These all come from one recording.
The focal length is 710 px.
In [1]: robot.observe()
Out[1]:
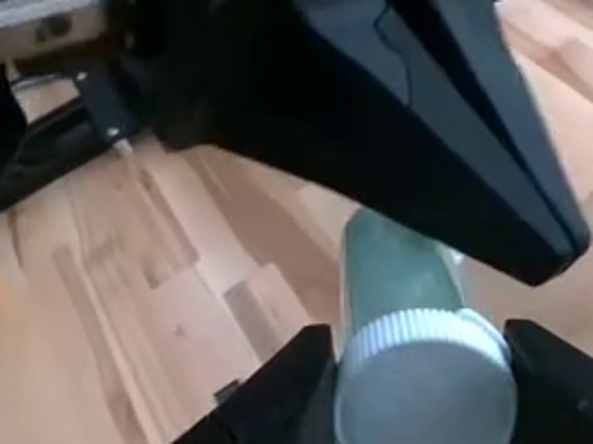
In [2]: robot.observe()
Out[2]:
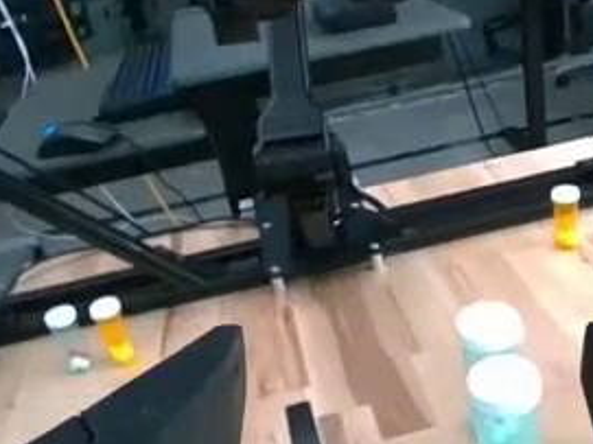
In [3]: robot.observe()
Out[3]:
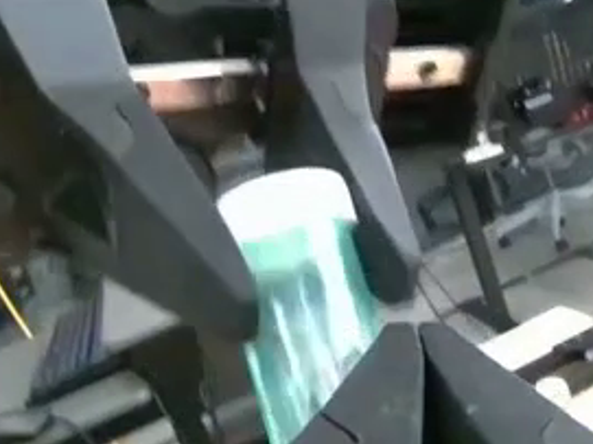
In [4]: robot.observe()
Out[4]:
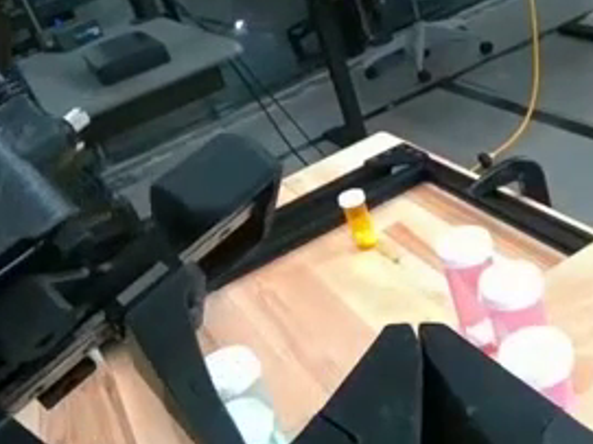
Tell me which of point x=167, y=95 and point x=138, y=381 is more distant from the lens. Point x=167, y=95.
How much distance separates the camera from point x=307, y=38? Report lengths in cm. 392.9 centimeters.
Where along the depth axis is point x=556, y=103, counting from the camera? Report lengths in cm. 287.9 centimeters.
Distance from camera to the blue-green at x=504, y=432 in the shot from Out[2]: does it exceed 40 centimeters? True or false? False.
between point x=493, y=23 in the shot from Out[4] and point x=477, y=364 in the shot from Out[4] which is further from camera Point x=493, y=23 in the shot from Out[4].
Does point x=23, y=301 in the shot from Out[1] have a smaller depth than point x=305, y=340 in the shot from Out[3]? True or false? False.
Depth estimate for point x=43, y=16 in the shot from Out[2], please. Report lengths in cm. 347.4 centimeters.
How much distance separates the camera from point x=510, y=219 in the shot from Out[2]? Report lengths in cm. 76.4 centimeters.
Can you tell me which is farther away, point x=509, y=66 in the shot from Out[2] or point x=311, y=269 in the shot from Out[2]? Point x=509, y=66 in the shot from Out[2].
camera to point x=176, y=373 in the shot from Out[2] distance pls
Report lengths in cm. 8.6 centimeters.
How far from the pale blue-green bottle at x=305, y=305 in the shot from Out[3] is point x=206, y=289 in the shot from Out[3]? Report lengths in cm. 1.7 centimeters.
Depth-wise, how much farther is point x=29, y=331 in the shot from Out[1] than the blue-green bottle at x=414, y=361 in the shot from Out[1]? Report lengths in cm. 46.5 centimeters.
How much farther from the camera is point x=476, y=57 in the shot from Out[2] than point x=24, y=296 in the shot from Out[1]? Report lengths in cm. 319.1 centimeters.
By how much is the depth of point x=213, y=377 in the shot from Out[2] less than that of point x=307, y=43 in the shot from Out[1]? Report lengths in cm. 3.0 centimeters.
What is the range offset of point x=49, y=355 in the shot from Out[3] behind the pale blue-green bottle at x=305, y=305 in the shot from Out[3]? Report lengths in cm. 108.1 centimeters.
